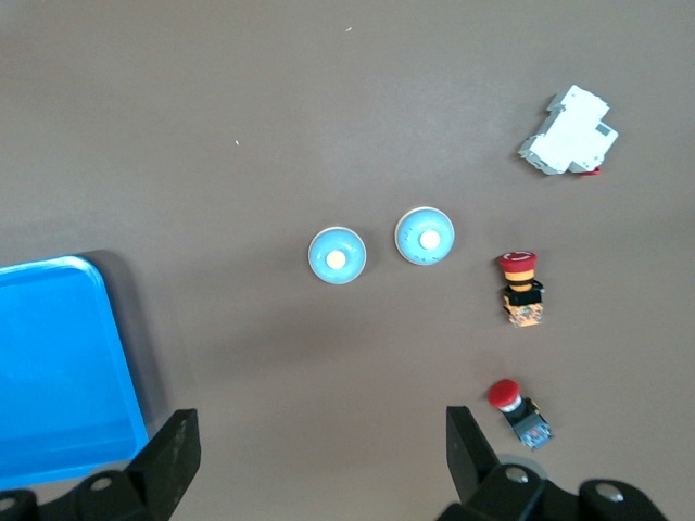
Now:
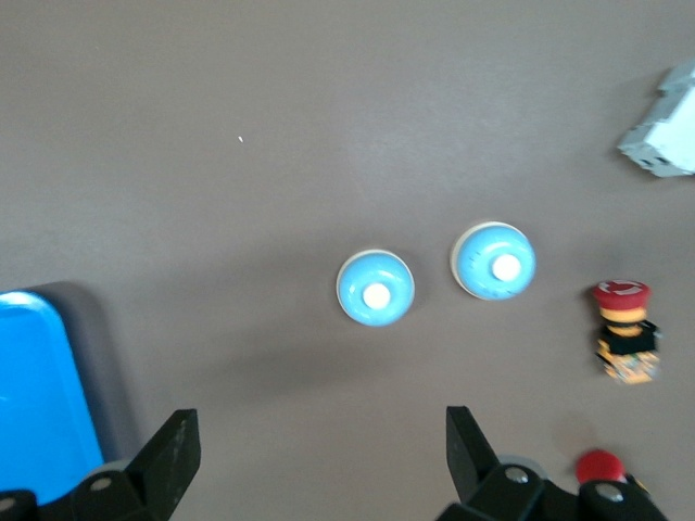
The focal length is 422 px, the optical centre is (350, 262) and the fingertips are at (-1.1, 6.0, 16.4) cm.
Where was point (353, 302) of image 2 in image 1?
[319, 265]
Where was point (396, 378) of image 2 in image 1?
[354, 325]
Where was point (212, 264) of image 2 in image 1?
[215, 237]
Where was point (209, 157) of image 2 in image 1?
[211, 156]
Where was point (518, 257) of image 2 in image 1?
[439, 232]
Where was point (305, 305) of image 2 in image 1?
[285, 268]
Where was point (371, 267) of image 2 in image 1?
[333, 239]
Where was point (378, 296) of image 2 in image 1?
[337, 260]
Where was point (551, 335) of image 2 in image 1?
[469, 293]
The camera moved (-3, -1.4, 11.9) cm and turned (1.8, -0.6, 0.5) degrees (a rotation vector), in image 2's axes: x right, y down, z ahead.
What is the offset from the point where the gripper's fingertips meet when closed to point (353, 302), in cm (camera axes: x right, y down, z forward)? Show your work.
In image 1: (319, 265)
Lens distortion: small
Without the rotation = (319, 265) rotated by (-1.8, 0.6, -0.5) degrees = (324, 279)
Disparity in x = 324 - 353 = -29 px
Pixels from centre = 324 - 350 = -26 px
Depth = (focal length * move right - pixels from centre * move ahead) / disparity = (422 * (-3) - (-26) * 11.9) / (-29) = (-1266 - (-309.4)) / (-29) = -956.6 / (-29) = 33.0 cm
Right of the camera = (x - centre x) * depth / focal length = (353 - 350) * 33.0 / 422 = 0.2 cm
Down from the camera = (y - centre y) * depth / focal length = (302 - 262) * 33.0 / 422 = 3.1 cm
From the fingertips = (right, down, depth) - fingertips = (0.2, 3.1, 33.0) - (-1.1, 6.0, 16.4) = (1.3, -2.9, 16.6) cm
Would closing now pinch that exact spot? no
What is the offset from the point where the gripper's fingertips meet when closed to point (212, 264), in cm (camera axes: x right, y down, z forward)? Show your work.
In image 1: (215, 237)
Lens distortion: small
Without the rotation = (215, 237) rotated by (-1.8, 0.6, -0.5) degrees = (220, 251)
Disparity in y = 251 - 264 = -13 px
Pixels from centre = 251 - 262 = -11 px
Depth = (focal length * move down - pixels from centre * move ahead) / disparity = (422 * (-1.4) - (-11) * 11.9) / (-13) = (-590.8 - (-130.9)) / (-13) = -459.9 / (-13) = 35.4 cm
Right of the camera = (x - centre x) * depth / focal length = (212 - 350) * 35.4 / 422 = -11.6 cm
Down from the camera = (y - centre y) * depth / focal length = (264 - 262) * 35.4 / 422 = 0.2 cm
From the fingertips = (right, down, depth) - fingertips = (-11.6, 0.2, 35.4) - (-1.1, 6.0, 16.4) = (-10.5, -5.8, 19.0) cm
Would closing now pinch that exact spot? no
